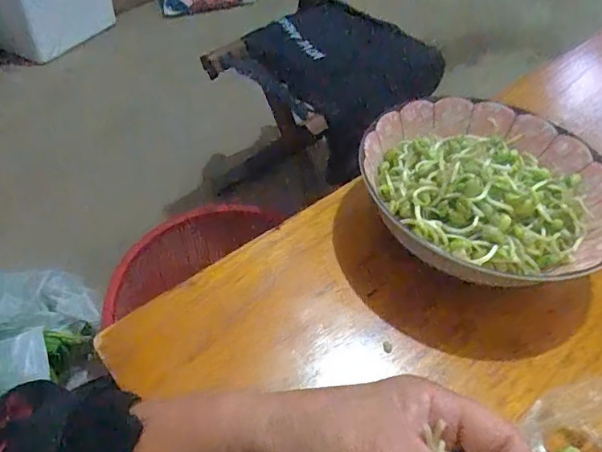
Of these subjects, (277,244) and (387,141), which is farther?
(387,141)

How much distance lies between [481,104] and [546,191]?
9.2 cm

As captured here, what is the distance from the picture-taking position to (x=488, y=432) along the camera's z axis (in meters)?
0.207

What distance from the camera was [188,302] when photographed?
30.4 centimetres

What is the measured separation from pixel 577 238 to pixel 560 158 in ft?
0.232

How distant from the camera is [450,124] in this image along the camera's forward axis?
0.405m

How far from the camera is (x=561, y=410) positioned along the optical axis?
0.881 ft

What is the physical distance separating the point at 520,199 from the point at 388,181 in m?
0.084

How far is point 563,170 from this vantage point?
382 millimetres

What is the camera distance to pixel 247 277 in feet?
1.061

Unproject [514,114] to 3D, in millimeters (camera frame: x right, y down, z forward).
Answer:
(167, -88, 405)

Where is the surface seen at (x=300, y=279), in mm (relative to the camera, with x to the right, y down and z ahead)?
(-1, 35, 330)

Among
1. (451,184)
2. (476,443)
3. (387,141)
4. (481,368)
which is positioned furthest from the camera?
(387,141)

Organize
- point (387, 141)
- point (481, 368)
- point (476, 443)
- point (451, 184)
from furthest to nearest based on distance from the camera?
point (387, 141)
point (451, 184)
point (481, 368)
point (476, 443)

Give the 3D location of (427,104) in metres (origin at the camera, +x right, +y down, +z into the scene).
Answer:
(0.098, -0.094, 0.397)

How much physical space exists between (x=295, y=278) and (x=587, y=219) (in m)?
0.201

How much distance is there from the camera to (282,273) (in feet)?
1.083

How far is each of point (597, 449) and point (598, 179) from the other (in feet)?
0.591

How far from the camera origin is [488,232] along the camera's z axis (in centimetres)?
32.3

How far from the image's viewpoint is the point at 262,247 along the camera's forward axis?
1.114 ft

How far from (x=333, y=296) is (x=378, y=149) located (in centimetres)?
11.5

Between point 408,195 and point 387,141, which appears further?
point 387,141

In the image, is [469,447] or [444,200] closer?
[469,447]
